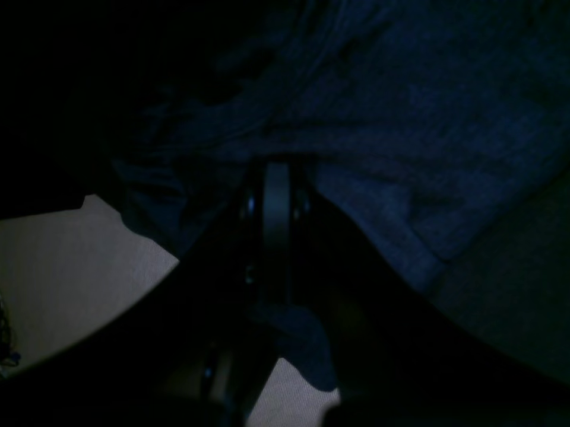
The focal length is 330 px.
1. Range to the spot at pixel column 157, row 271? In metres, please. Round it.
Depth: 1.3 m.
2. How far off is the spot at pixel column 126, row 247 from whoever took this picture? In metres, please. Round it.
Roughly 1.3 m.
3. Looking at this photo, would you say the spot at pixel column 134, row 217 is nearer to the camera than the spot at pixel column 546, row 204? (Y/N)
N
4. What depth does the camera see the spot at pixel column 88, row 261 at? In metres, please. Round it.
1.4 m, roughly.
5. the spot at pixel column 336, row 59 or the spot at pixel column 56, row 322 nearer to camera
The spot at pixel column 336, row 59.
6. If you stretched a string from the spot at pixel column 157, row 271 straight to the spot at pixel column 546, row 204, how long would it be? In metres, please. Round it.
approx 1.3 m
